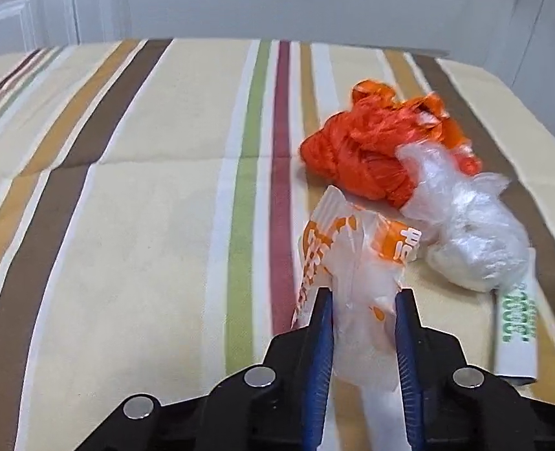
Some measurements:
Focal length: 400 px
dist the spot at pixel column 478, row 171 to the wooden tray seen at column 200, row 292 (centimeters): wooden tray not found
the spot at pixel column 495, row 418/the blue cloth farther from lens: blue cloth not found
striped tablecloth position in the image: column 75, row 207
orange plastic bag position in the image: column 372, row 149
